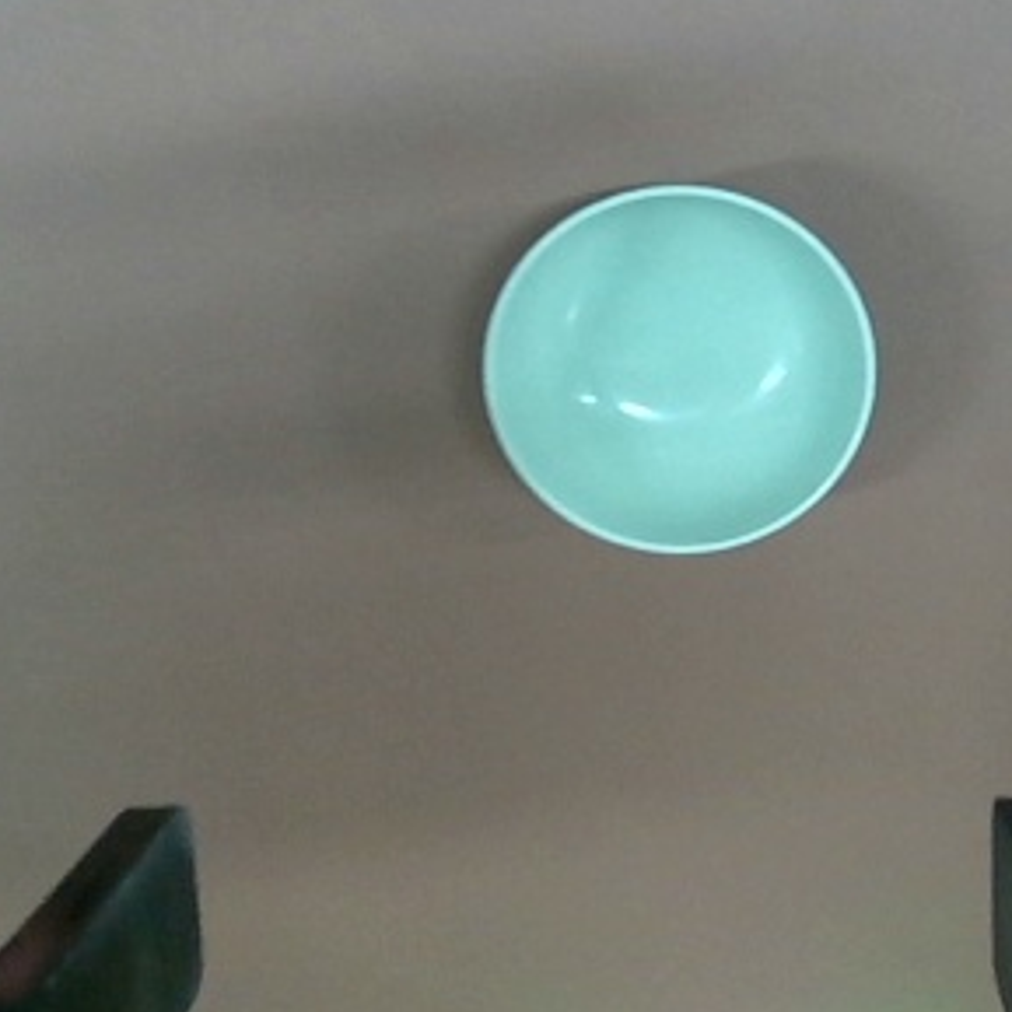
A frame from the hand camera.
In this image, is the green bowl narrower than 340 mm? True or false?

True

